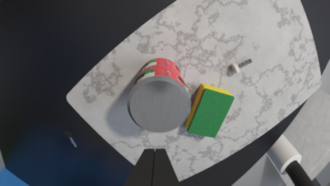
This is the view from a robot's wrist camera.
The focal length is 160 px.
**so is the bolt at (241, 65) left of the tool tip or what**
No.

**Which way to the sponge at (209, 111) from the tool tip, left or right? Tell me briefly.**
The sponge at (209, 111) is positioned to the gripper's right.

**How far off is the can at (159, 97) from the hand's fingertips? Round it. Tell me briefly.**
The Euclidean distance from the gripper fingertips to the can at (159, 97) is 7cm.

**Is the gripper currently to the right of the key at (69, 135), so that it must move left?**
Yes.

